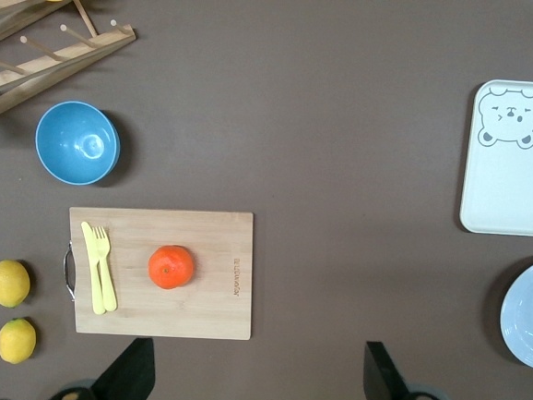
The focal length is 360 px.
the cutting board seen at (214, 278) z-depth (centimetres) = 65.3
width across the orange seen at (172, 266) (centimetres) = 7.7
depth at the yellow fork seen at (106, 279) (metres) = 0.647
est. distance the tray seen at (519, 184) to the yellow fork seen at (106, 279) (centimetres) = 76.4
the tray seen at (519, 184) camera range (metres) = 0.633
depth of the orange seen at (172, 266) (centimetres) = 59.5
